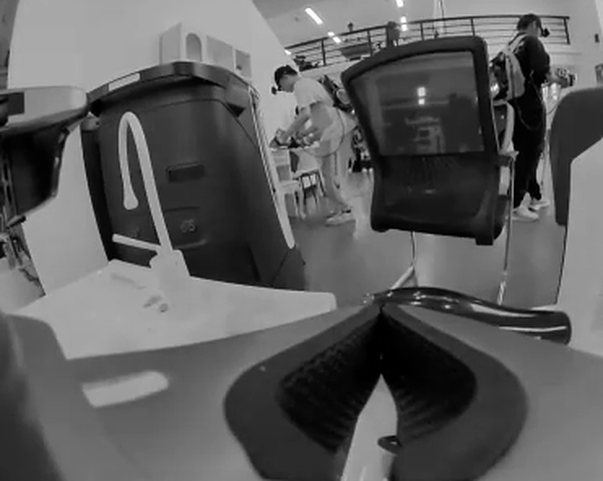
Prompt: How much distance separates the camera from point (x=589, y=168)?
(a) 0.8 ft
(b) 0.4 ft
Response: (b)

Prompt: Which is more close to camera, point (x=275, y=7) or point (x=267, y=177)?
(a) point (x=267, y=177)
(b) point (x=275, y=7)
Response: (a)

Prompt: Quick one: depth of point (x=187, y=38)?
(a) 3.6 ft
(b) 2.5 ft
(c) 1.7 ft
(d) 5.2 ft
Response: (d)

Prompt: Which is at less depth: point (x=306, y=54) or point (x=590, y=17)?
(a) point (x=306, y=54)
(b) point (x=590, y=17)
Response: (b)

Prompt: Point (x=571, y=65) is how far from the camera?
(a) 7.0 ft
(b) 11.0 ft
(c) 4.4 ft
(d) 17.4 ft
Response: (a)

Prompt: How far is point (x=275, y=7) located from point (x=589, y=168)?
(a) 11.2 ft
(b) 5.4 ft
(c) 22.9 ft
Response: (c)

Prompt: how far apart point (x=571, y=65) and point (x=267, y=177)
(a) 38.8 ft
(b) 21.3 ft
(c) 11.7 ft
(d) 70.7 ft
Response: (b)

